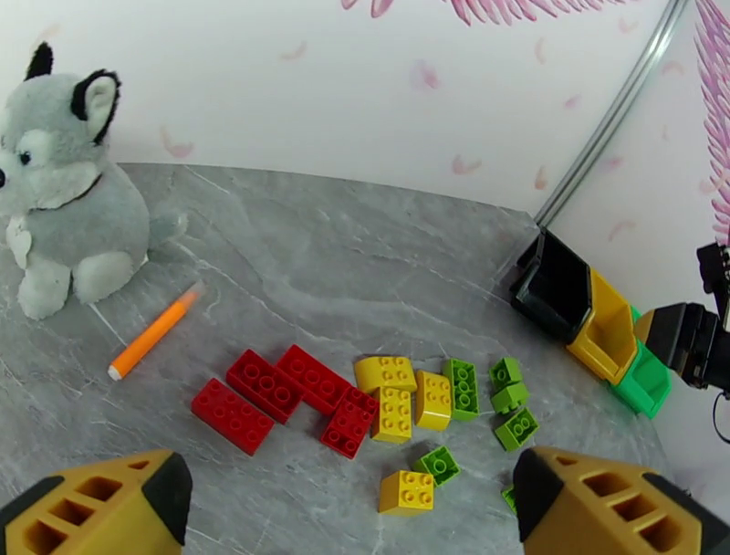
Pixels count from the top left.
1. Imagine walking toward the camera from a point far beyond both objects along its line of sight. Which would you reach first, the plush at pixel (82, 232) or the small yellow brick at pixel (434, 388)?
the small yellow brick
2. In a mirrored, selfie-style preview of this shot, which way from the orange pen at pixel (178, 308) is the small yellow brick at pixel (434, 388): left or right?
left
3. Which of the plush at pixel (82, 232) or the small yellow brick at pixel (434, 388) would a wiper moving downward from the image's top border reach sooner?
the plush
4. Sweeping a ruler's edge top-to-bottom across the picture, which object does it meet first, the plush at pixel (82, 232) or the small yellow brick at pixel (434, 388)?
the plush
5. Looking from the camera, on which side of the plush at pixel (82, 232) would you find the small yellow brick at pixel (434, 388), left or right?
right
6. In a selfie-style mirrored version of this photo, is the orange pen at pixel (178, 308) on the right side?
yes
